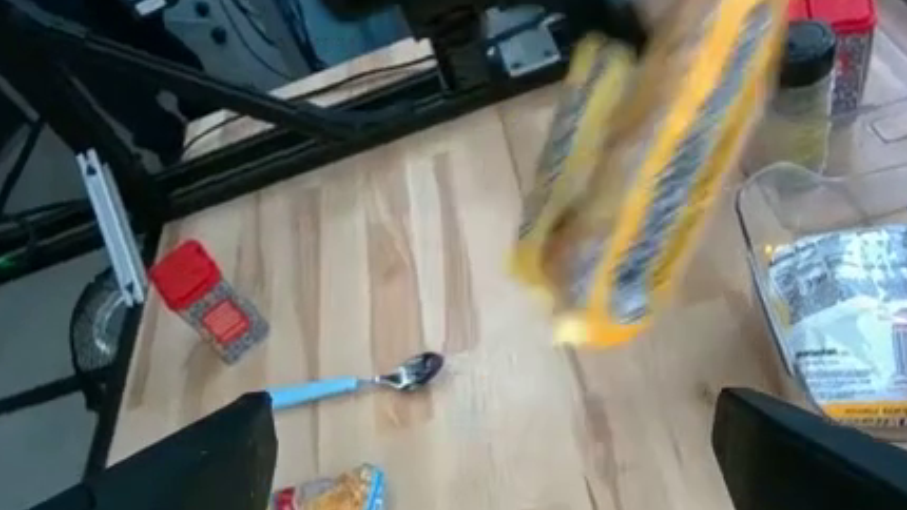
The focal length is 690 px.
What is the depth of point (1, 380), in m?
2.066
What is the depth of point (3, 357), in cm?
214.2
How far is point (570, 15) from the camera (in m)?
0.265
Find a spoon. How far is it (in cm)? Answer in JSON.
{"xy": [416, 371], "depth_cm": 48.9}
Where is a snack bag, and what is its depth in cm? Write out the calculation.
Location: (623, 241)
Endpoints: (617, 108), (735, 165)
Size in the image = √((735 − 617)² + (165 − 108)²) = 131 px
Real size ≈ 4.4 cm
Distance from the camera = focal length × real size / size in the image = 690 × 4.4 / 131 = 23.2 cm
